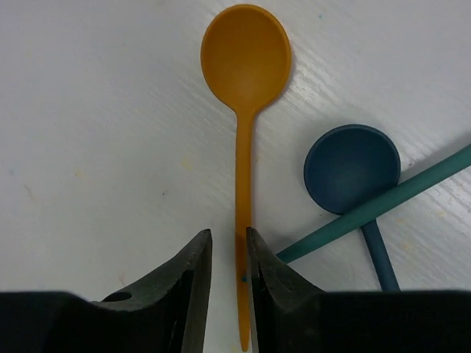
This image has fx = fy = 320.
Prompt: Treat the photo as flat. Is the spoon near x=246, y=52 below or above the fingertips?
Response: above

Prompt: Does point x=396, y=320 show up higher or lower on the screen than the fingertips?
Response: lower

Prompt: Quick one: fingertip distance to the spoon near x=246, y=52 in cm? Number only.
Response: 8.4

